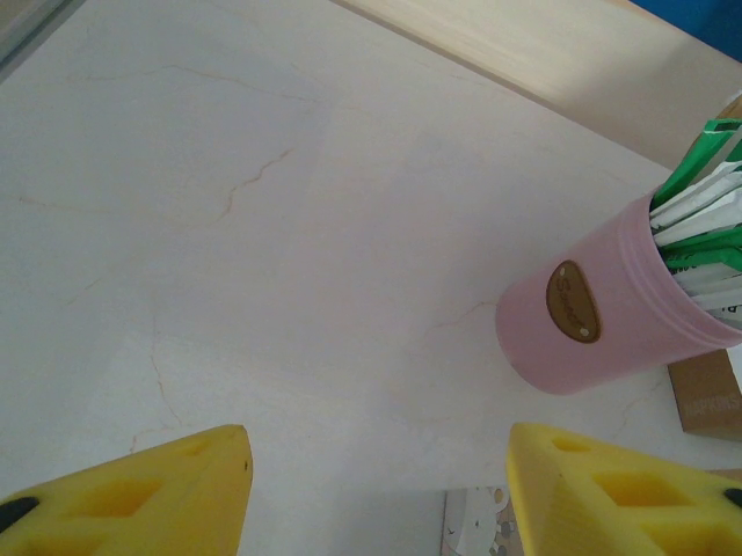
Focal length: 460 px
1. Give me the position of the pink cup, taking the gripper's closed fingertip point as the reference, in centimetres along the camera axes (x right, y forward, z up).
(14.4, 18.9, 1.2)
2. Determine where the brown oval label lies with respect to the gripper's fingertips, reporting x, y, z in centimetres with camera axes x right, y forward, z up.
(13.1, 21.0, 1.9)
